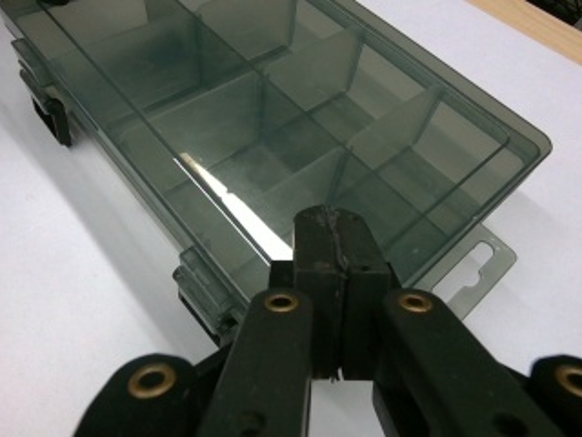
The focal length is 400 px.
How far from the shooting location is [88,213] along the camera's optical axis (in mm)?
163

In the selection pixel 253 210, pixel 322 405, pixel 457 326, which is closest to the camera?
pixel 457 326

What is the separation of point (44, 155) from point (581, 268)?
0.248 metres

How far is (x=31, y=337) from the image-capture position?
0.447ft

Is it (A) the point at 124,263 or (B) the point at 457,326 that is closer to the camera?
(B) the point at 457,326

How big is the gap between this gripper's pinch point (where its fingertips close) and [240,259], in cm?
2.4

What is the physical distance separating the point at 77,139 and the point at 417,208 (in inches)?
6.03

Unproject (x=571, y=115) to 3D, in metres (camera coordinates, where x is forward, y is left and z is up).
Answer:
(0.236, -0.169, 0.062)

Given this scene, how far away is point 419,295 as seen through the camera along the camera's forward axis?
0.073m

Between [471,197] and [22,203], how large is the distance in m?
0.176

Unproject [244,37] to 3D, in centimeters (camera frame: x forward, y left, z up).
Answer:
(20.8, 2.4, 9.5)

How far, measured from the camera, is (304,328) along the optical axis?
0.209 ft

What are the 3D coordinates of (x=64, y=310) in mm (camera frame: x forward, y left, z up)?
(142, 82, -33)

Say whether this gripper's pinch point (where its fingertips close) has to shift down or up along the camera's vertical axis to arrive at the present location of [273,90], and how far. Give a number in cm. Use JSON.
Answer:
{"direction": "up", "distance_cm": 5.8}

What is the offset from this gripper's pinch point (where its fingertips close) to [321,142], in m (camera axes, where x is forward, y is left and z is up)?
(0.043, -0.003, 0.036)

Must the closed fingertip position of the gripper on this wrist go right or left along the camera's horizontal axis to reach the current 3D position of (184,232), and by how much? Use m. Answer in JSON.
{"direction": "left", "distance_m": 0.040}

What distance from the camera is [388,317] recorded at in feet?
0.224

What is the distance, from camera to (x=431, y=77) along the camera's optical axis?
0.574 feet

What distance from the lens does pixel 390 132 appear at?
15.7cm

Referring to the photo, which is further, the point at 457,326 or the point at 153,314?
the point at 153,314

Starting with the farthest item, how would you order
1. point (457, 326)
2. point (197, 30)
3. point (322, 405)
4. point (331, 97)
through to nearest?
point (331, 97)
point (197, 30)
point (322, 405)
point (457, 326)

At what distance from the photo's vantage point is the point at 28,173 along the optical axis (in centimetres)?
17.0

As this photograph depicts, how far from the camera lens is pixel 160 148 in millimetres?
129

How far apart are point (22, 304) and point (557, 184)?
0.249 meters

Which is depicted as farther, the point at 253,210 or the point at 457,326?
the point at 253,210

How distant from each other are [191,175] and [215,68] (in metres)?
0.086

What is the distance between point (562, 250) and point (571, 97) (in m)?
0.120
